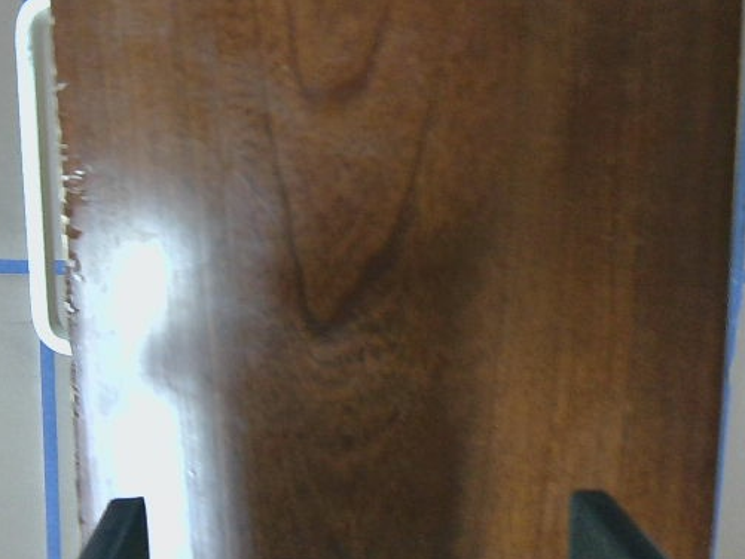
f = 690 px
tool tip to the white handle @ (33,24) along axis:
16.3 centimetres
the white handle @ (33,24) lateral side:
left
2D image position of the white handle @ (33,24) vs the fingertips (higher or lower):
higher
